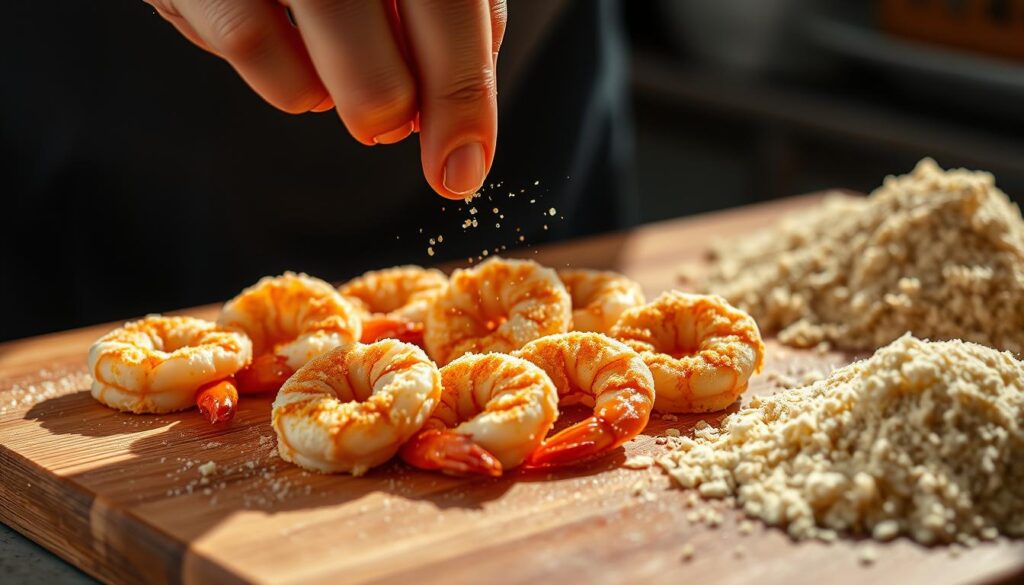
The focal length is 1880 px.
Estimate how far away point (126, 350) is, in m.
0.562
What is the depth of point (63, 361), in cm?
62.1
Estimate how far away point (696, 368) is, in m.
0.544
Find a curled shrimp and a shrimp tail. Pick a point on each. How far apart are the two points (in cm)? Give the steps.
Curled shrimp: pixel (355, 405), depth ≈ 50.8 cm
Shrimp tail: pixel (450, 454), depth ≈ 49.8 cm
Gap in the image plane ≈ 2.9 cm
Depth gap = 50.8 - 49.8 = 1.0 cm
Straight-line distance = √(gap in the image plane² + depth gap²) = √(2.9² + 1.0²) = 3.1 cm
